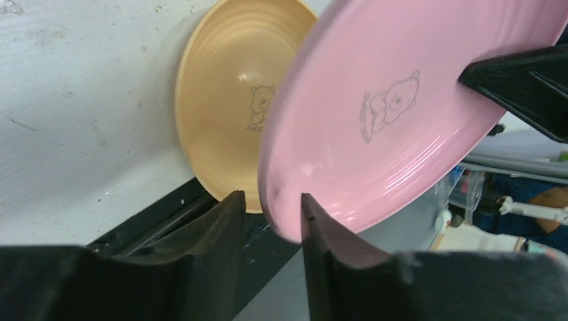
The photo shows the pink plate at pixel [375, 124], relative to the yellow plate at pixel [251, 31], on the right.
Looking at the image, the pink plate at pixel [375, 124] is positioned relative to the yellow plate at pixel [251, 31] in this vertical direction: down.
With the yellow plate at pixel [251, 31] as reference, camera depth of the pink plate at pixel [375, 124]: closer.
